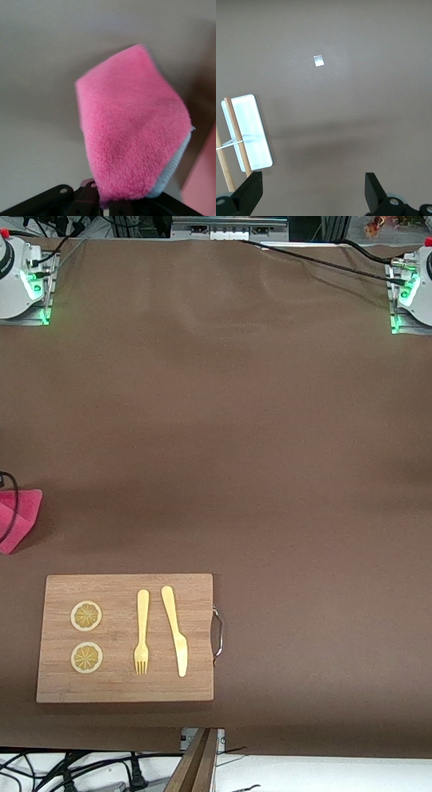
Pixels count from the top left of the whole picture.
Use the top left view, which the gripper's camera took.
The cloth at pixel (131,126) measures 8.7 centimetres across.
Relative to the camera, the cloth at pixel (131,126) sits at a depth of 13.5 centimetres.
